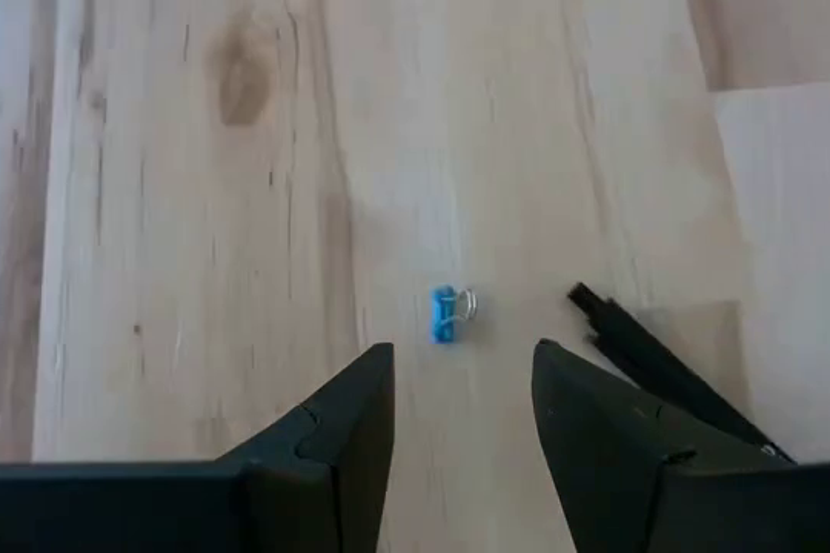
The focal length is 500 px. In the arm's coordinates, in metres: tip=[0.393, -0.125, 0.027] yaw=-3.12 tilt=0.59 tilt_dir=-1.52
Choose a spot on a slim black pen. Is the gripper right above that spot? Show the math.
Slim black pen: pixel (666, 377)
Going straight down, the gripper lands at: (464, 376)
Error right in the image ~ 0.058 m
Error up in the image ~ -0.001 m
Image right, in the arm's axes = (cos(yaw), sin(yaw)) = (cos(-3.12), sin(-3.12)) = (-1.000, -0.022)
Image up, in the arm's axes = (-sin(yaw), cos(yaw)) = (0.022, -1.000)
Move = error right * image right + error up * image up = 0.058 * (-1.000, -0.022) + (-0.001) * (0.022, -1.000) = (-0.058, 0.000) m
Target = tip + move = (0.393, -0.125) + (-0.058, 0.000) = (0.335, -0.125) m
Length of the move = sqrt((-0.058)**2 + 0.000**2) = 0.058 m
Lined up (within 0.02 m)? 0.058 >= 0.02, so no
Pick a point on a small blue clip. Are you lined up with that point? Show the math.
Small blue clip: pixel (448, 312)
Going straight down, the gripper lands at: (464, 376)
Error right in the image ~ -0.005 m
Error up in the image ~ 0.018 m
Image right, in the arm's axes = (cos(yaw), sin(yaw)) = (cos(-3.12), sin(-3.12)) = (-1.000, -0.022)
Image up, in the arm's axes = (-sin(yaw), cos(yaw)) = (0.022, -1.000)
Move = error right * image right + error up * image up = -0.005 * (-1.000, -0.022) + 0.018 * (0.022, -1.000) = (0.005, -0.018) m
Target = tip + move = (0.393, -0.125) + (0.005, -0.018) = (0.398, -0.143) m
Length of the move = sqrt(0.005**2 + (-0.018)**2) = 0.019 m
Lined up (within 0.02 m)? 0.019 < 0.02, so yes
